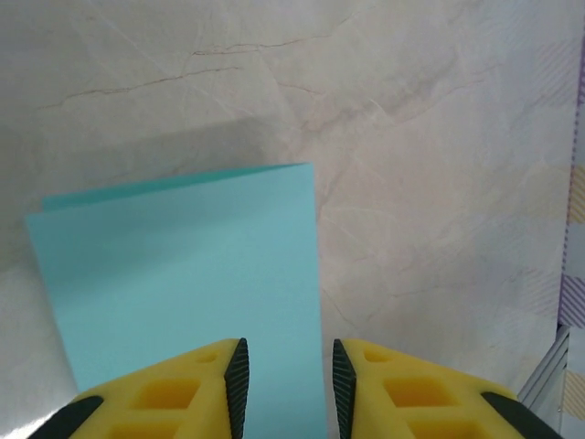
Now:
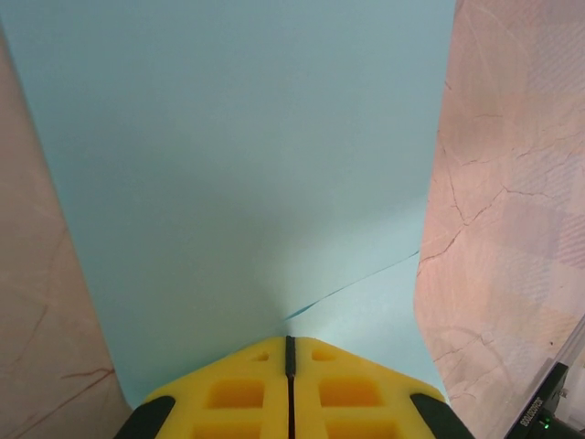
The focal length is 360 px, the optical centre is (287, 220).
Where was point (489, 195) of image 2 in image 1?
[376, 304]
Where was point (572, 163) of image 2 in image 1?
[466, 257]
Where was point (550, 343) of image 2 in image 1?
hidden
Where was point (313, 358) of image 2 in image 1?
on the gripper
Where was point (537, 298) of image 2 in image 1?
[462, 361]
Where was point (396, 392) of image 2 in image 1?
on the gripper
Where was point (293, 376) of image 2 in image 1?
on the gripper
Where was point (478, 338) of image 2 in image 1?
hidden
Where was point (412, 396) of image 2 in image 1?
on the gripper
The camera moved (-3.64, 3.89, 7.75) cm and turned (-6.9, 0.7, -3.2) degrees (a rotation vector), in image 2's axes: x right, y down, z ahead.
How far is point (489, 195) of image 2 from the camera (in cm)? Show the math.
In image 1: (376, 304)
Lens distortion: small
With the camera's turn undone = (376, 304) rotated by (6.9, -0.7, 3.2) degrees = (366, 264)
Disparity in x = 366 − 489 = -123 px
Pixels from centre = 366 − 287 = 79 px
Depth = (focal length × move right − pixels from centre × move ahead) / disparity = (360 × (-3.64) − 79 × 7.75) / (-123) = (-1310.4 − 612.25) / (-123) = -1922.65 / (-123) = 15.6 cm
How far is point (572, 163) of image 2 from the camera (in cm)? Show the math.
In image 1: (466, 257)
Lens distortion: small
With the camera's turn undone = (466, 257) rotated by (6.9, -0.7, 3.2) degrees = (458, 223)
Disparity in x = 458 − 572 = -114 px
Pixels from centre = 458 − 287 = 171 px
Depth = (focal length × move right − pixels from centre × move ahead) / disparity = (360 × (-3.64) − 171 × 7.75) / (-114) = (-1310.4 − 1325.25) / (-114) = -2635.65 / (-114) = 23.1 cm
